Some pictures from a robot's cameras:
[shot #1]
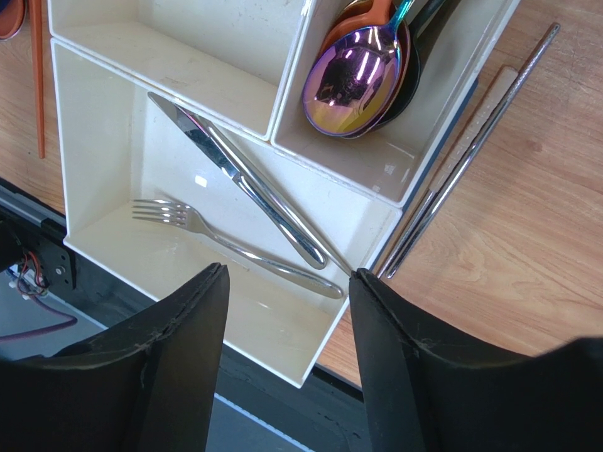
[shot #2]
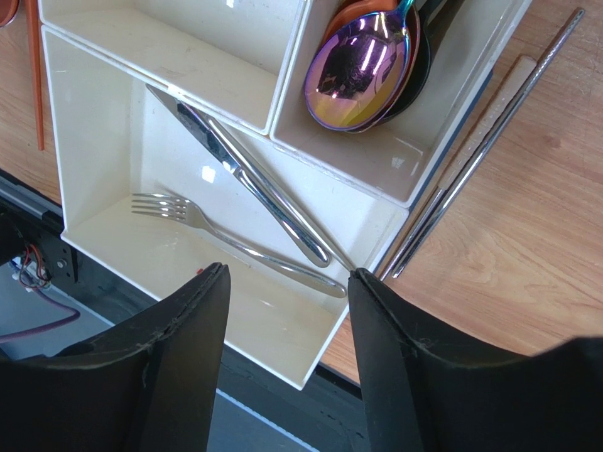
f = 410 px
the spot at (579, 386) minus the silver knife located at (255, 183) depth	-10.3 inches
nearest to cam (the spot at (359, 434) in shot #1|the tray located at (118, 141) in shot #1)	the tray located at (118, 141) in shot #1
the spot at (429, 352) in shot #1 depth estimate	2.7 inches
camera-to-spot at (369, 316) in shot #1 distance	4.3 inches
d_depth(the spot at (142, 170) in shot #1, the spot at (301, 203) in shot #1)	1.9 inches
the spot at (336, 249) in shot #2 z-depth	11.9 inches
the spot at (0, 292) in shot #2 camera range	24.0 inches
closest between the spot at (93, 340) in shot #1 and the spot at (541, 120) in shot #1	the spot at (93, 340) in shot #1
